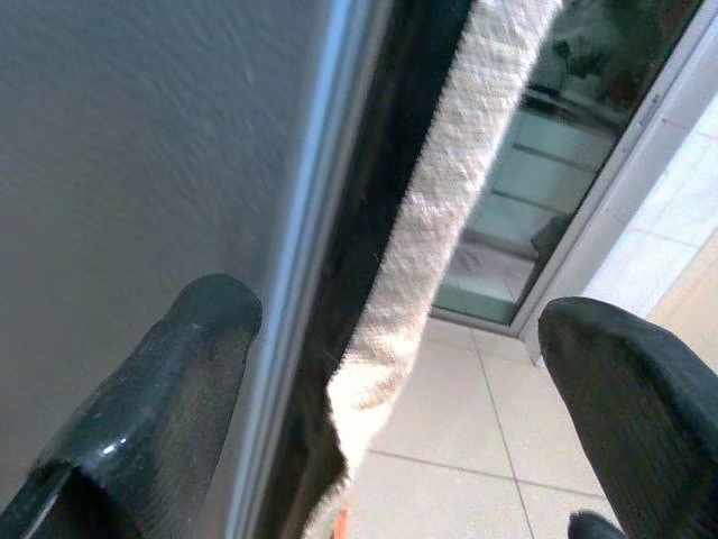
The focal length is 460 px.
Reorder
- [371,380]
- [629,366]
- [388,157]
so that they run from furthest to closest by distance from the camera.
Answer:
1. [371,380]
2. [388,157]
3. [629,366]

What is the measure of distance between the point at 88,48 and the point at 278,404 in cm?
10.0

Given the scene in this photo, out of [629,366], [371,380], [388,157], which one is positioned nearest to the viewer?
[629,366]

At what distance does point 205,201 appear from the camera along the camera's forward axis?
101 mm

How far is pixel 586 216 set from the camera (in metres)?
1.20

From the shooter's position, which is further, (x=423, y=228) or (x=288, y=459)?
(x=288, y=459)

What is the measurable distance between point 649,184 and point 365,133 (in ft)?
3.78

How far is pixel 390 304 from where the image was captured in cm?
12.2

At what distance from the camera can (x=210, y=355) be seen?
0.07m

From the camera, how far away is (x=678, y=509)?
6.0cm

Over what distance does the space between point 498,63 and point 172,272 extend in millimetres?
85

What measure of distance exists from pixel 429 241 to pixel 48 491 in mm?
84

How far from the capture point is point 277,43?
84 millimetres

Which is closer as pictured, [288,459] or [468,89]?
[468,89]

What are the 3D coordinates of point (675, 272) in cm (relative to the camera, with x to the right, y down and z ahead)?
(76.6, -0.5, 115.6)

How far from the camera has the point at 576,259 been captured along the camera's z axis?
1233 millimetres

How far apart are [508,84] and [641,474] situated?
0.07 metres

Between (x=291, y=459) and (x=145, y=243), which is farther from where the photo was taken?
(x=291, y=459)

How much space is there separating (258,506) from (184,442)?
0.409 feet

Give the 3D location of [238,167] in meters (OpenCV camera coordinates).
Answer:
(-0.028, -0.022, 0.097)

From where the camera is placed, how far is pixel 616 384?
0.07m

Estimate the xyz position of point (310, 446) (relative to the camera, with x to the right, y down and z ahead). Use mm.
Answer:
(-19, 54, 144)

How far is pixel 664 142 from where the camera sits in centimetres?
101.4
